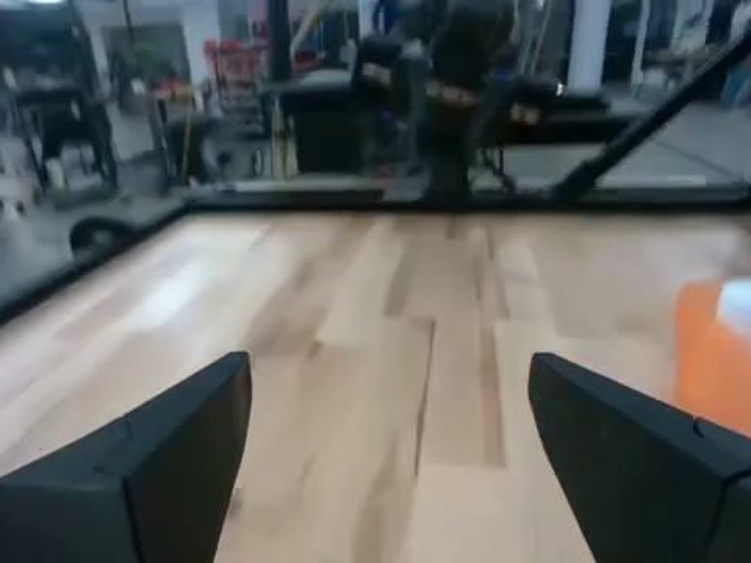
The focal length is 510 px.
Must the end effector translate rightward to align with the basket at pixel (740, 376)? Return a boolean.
True
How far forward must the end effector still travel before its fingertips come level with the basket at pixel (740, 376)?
12.0 cm.
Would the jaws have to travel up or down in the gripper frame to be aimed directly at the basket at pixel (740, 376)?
Down.
